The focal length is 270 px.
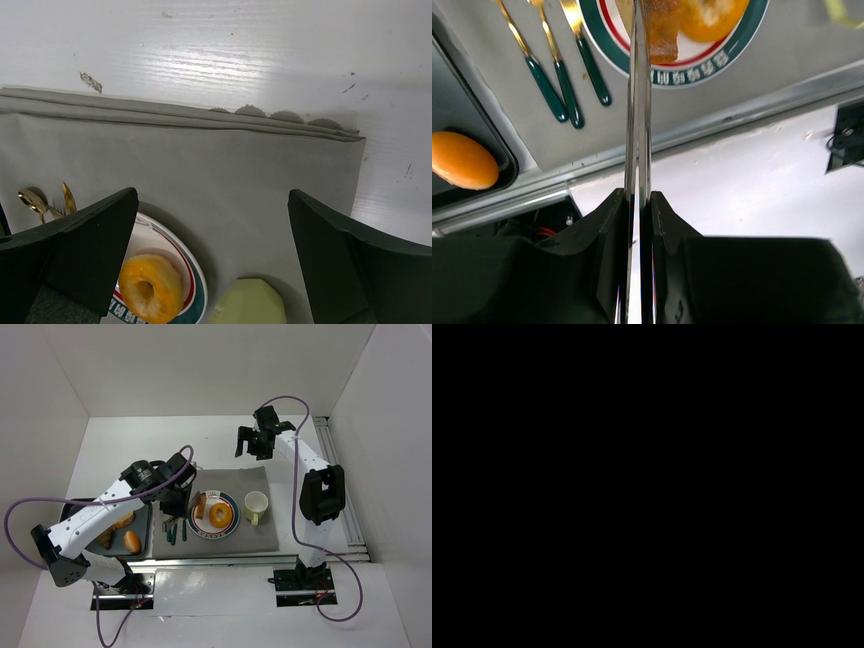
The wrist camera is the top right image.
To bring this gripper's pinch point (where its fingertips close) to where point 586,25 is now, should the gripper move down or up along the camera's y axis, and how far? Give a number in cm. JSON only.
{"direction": "up", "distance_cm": 15.5}

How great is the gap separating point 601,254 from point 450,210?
15.19 inches

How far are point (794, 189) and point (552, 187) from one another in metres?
0.402

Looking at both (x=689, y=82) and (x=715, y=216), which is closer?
(x=689, y=82)

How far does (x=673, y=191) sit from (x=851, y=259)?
502mm

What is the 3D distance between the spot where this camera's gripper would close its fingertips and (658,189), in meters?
0.262

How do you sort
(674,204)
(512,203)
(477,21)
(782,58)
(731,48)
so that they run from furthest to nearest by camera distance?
(674,204) → (512,203) → (782,58) → (731,48) → (477,21)

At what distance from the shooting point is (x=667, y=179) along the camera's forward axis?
1.320 ft

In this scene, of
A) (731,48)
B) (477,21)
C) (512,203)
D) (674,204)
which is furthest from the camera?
(674,204)

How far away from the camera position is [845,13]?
0.257 metres

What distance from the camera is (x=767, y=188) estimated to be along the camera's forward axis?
446 millimetres

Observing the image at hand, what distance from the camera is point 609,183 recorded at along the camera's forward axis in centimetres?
39.0

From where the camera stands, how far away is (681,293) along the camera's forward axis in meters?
0.030

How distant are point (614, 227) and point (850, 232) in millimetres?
645

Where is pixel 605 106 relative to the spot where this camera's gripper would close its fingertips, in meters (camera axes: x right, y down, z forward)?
(-0.046, -0.088, 0.175)

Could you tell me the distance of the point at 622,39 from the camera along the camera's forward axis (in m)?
0.285

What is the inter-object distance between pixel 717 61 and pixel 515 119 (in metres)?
0.247

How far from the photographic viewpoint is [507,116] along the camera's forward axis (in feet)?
1.019

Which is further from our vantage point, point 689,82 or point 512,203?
point 512,203

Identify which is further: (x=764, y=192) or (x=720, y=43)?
(x=764, y=192)

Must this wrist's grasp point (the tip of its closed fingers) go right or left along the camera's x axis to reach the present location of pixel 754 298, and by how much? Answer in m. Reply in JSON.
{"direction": "right", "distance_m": 0.018}

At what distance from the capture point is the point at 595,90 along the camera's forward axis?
0.314 meters

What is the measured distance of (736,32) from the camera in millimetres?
296

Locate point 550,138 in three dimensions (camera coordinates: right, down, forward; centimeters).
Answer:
(-12.3, -3.2, 33.3)

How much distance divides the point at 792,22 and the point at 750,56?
0.059 meters

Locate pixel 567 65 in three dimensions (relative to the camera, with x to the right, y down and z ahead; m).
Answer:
(-0.091, -0.111, 0.296)

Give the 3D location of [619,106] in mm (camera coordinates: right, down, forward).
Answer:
(-35, -72, 328)
